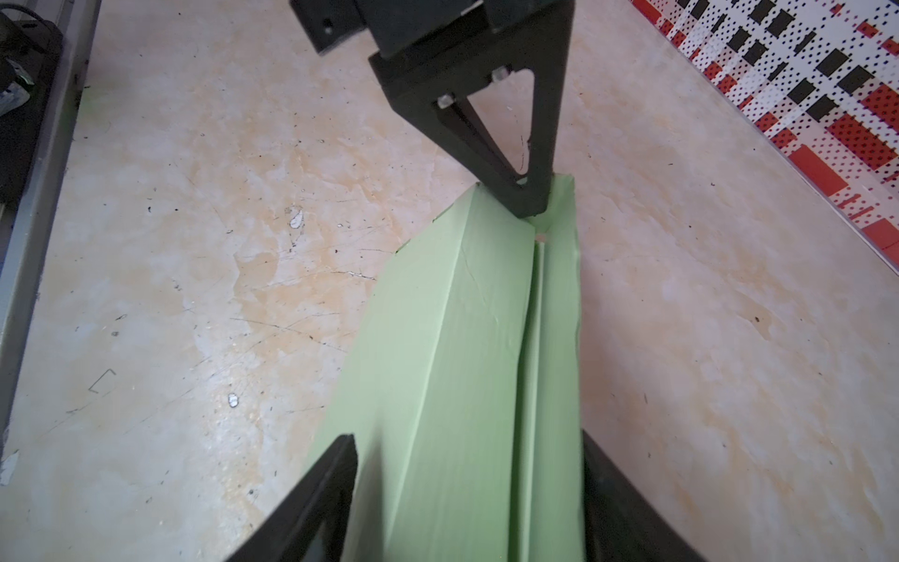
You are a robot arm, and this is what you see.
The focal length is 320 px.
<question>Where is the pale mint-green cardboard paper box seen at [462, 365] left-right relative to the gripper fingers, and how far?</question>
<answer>0.3 cm right</answer>
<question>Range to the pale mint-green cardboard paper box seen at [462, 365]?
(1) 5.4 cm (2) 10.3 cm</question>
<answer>(2)</answer>
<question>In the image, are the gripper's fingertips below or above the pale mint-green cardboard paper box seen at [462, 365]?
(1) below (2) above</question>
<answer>(1)</answer>
